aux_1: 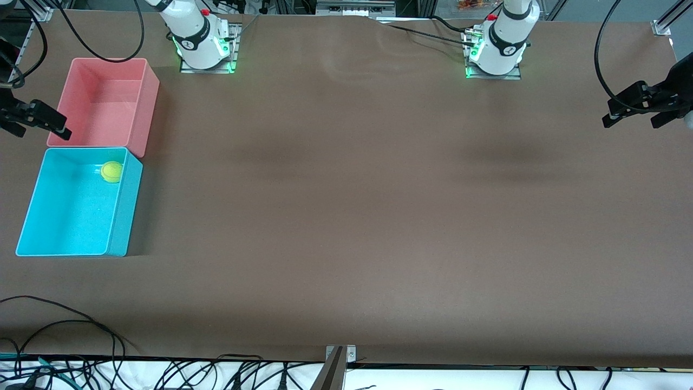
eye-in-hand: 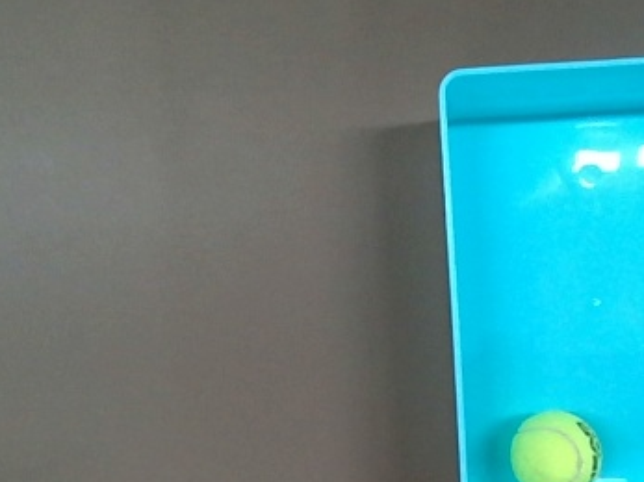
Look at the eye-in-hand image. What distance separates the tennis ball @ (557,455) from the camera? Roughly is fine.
48cm
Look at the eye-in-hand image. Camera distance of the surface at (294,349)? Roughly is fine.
56cm
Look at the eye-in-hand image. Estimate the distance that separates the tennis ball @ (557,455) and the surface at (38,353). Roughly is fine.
40cm
